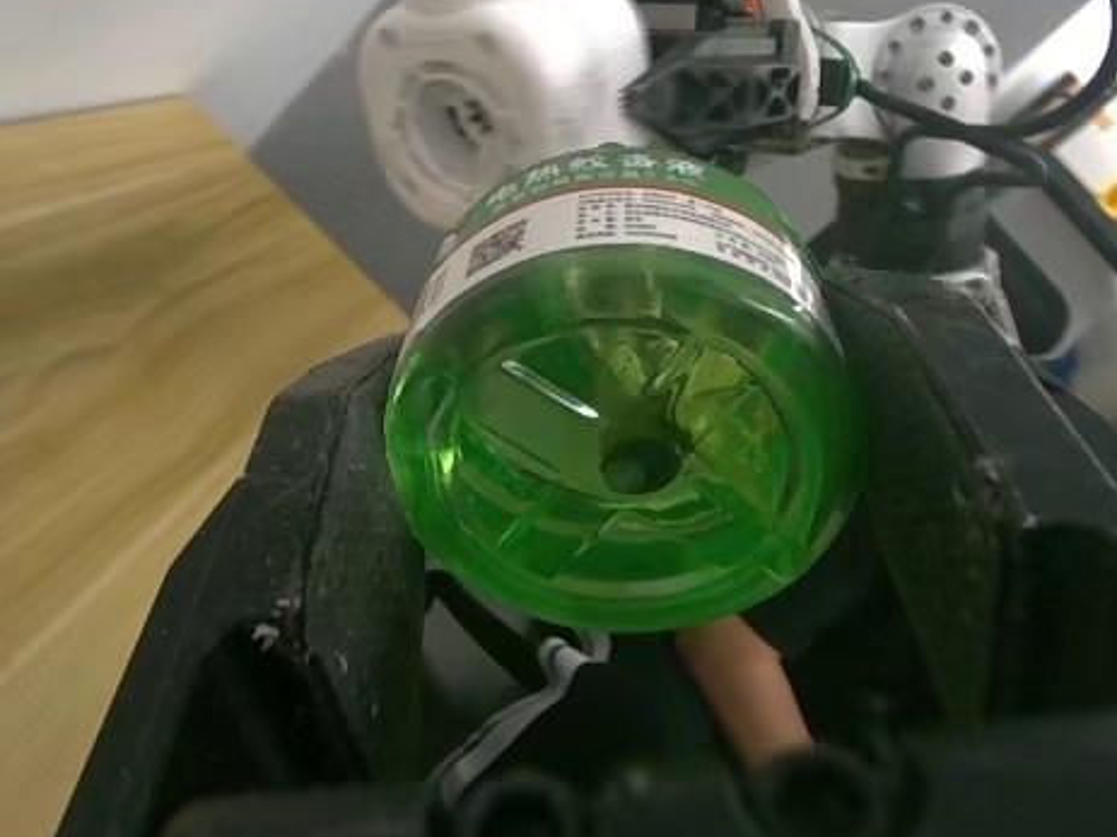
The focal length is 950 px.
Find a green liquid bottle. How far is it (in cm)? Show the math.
Location: (623, 430)
Opposite edges: (535, 168), (688, 625)
Apparent size = √((688 - 535)² + (625 - 168)²) = 482 px
Actual size ≈ 4.8 cm
Depth = focal length × actual size / apparent size = 950 × 4.8 / 482 = 9.5 cm
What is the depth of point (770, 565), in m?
0.090
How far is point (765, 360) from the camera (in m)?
0.081
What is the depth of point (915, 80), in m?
0.359
